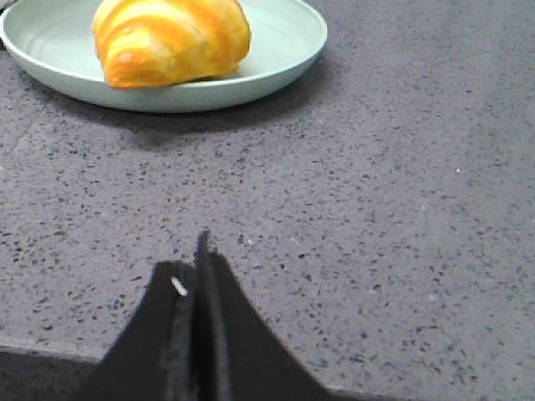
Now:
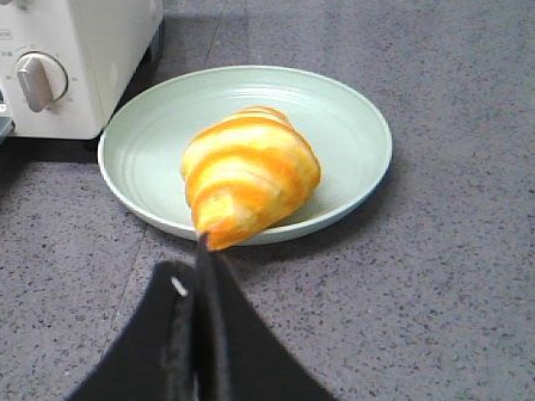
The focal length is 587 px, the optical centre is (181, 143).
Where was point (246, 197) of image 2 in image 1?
[165, 33]
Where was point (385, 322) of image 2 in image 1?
[312, 183]
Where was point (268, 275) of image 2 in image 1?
[185, 143]
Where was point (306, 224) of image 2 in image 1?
[231, 82]
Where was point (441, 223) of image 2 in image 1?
[375, 110]
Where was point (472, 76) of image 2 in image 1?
[407, 11]
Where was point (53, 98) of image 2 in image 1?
out of view
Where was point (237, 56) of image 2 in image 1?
out of view
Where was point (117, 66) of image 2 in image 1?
out of view
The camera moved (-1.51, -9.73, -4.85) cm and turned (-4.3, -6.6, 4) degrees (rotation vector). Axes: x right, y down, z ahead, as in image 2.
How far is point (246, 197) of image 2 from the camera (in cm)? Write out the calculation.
Match in image 1: (165, 33)
Lens distortion: small
Corrected for the turn = (165, 33) rotated by (4.3, 6.6, -4) degrees = (224, -15)
Disparity in y = -15 - 197 = -212 px
Pixels from centre = -15 - 143 = -158 px
Depth = (focal length · move down - pixels from centre · move ahead) / disparity = (587 · (-9.73) - (-158) · (-4.85)) / (-212) = (-5711.51 - 766.3) / (-212) = -6477.81 / (-212) = 30.6 cm
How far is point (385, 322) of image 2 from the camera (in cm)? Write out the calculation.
Match in image 1: (312, 183)
Lens distortion: small
Corrected for the turn = (312, 183) rotated by (4.3, 6.6, -4) degrees = (386, 128)
Disparity in y = 128 - 322 = -194 px
Pixels from centre = 128 - 143 = -15 px
Depth = (focal length · move down - pixels from centre · move ahead) / disparity = (587 · (-9.73) - (-15) · (-4.85)) / (-194) = (-5711.51 - 72.75) / (-194) = -5784.26 / (-194) = 29.8 cm
